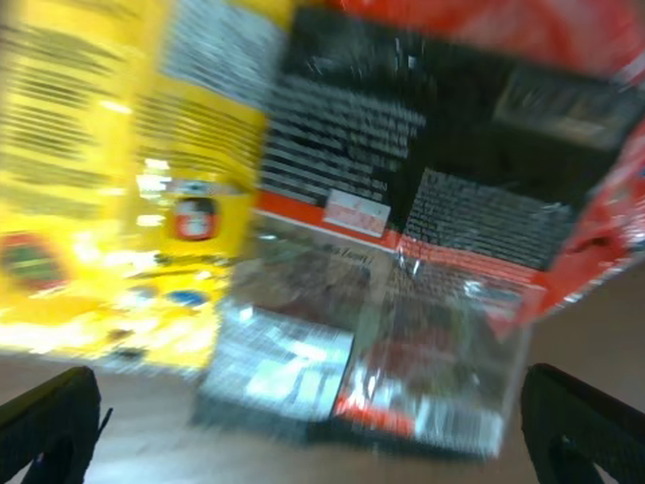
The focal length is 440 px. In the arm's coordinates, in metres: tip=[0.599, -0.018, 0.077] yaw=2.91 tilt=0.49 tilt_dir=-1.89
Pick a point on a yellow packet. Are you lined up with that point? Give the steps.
Yellow packet: pixel (124, 127)
Going straight down, the gripper lands at: (295, 341)
Gap right in the image ≈ -0.055 m
Gap up in the image ≈ 0.072 m
Image right, in the arm's axes = (cos(yaw), sin(yaw)) = (cos(2.91), sin(2.91)) = (-0.973, 0.230)
Image up, in the arm's axes = (-sin(yaw), cos(yaw)) = (-0.230, -0.973)
Move = gap right * image right + gap up * image up = -0.055 * (-0.973, 0.230) + 0.072 * (-0.230, -0.973) = (0.037, -0.083) m
Target = tip + move = (0.599, -0.018) + (0.037, -0.083) = (0.636, -0.101) m
Distance to move = sqrt(0.037^2 + (-0.083)^2) = 0.091 m
Lined up (within 0.02 m)? 0.091 >= 0.02, so no
